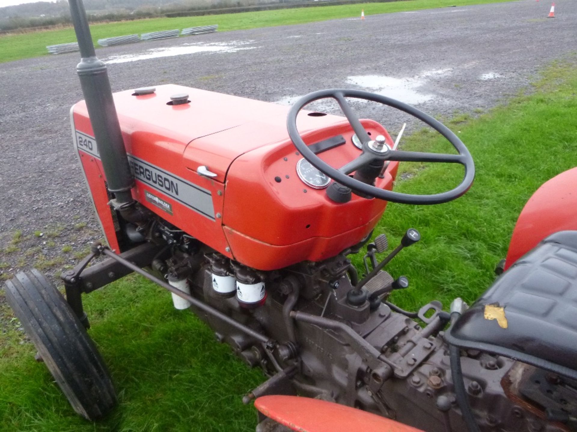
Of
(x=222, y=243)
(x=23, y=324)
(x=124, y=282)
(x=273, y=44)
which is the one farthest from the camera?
(x=273, y=44)

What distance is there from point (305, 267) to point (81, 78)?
3.43 feet

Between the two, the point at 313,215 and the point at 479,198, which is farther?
the point at 479,198

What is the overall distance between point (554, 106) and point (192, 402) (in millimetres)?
5544

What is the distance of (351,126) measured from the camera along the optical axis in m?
1.63

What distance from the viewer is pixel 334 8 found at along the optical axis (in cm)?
2577

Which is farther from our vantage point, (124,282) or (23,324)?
(124,282)

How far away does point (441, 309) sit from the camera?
2.05 m

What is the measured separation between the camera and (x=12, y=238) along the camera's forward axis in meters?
3.45

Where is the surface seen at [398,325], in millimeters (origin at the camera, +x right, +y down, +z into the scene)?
(418, 416, 1782)

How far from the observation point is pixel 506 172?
408 cm

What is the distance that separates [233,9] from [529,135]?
26.5m

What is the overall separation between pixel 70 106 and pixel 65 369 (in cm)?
628

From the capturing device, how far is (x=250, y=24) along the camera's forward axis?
63.5ft

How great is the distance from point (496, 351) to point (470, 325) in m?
0.10

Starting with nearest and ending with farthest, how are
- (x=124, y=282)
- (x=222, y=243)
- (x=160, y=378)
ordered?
1. (x=222, y=243)
2. (x=160, y=378)
3. (x=124, y=282)

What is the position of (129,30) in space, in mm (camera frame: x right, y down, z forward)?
(-6544, -7673, 19328)

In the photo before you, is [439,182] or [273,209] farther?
[439,182]

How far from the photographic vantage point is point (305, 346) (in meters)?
1.85

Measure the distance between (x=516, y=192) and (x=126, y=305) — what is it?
303cm

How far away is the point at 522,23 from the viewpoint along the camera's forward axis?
46.1 ft

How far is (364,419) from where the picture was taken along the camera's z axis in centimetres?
130

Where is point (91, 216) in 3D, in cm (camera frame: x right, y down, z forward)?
(-157, 0, 372)
